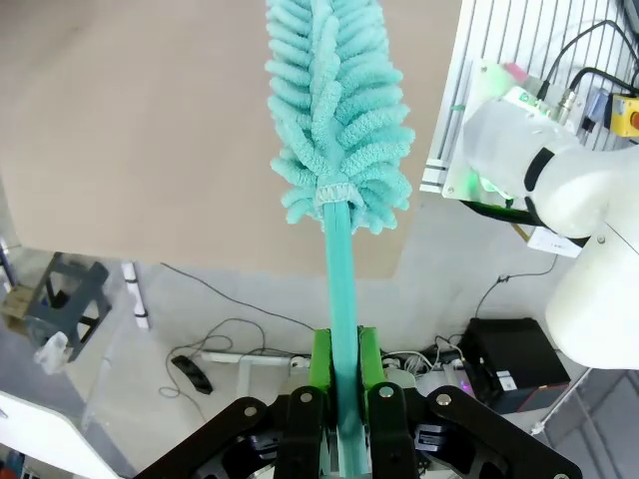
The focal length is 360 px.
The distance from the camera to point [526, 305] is 1.79 metres.
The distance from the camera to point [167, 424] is 2.35 metres.
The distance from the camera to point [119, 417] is 2.33 metres.
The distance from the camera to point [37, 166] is 0.38 metres.
